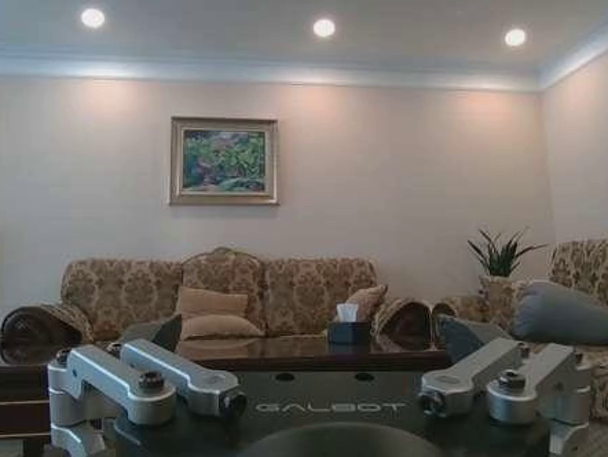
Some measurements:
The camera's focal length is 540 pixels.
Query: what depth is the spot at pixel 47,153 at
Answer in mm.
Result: 3781 mm
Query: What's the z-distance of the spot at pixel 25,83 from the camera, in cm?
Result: 382.6 cm
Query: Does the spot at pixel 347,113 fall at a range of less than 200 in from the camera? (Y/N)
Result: Y
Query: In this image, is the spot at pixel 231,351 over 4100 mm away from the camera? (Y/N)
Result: N
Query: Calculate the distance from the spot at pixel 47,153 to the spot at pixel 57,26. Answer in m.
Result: 0.882 m
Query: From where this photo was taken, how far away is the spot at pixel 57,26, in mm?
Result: 3567 mm
